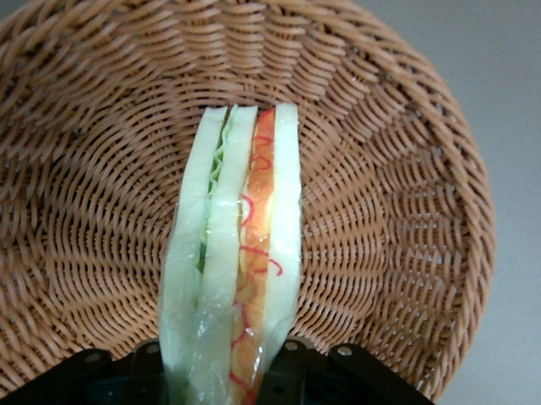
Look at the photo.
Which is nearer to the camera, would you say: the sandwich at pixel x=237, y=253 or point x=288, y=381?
Point x=288, y=381
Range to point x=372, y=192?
8.0 inches
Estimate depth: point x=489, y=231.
6.6 inches
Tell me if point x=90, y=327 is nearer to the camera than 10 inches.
Yes
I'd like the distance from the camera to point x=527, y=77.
8.5 inches
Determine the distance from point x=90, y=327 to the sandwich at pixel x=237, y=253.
5.9 inches
